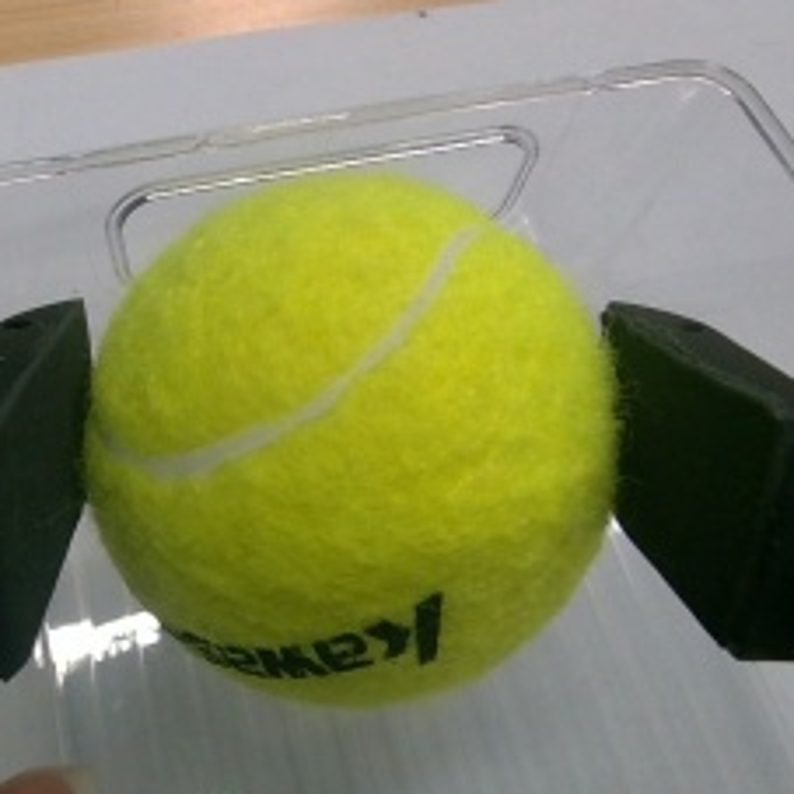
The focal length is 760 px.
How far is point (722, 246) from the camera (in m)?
0.204
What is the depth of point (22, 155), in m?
0.226
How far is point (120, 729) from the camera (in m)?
0.161
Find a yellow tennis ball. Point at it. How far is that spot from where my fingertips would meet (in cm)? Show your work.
Where the fingertips would meet: pixel (326, 386), depth ≈ 10.8 cm
Yellow tennis ball: pixel (348, 435), depth ≈ 7.9 cm
Forward = object depth - fingertip depth = 7.9 - 10.8 = -2.9 cm
Right of the fingertips ≈ 0.1 cm
Down from the fingertips ≈ 0.6 cm
Total distance = √(forward² + right² + down²) = √((-2.9)² + 0.1² + 0.6²) = 3.0 cm
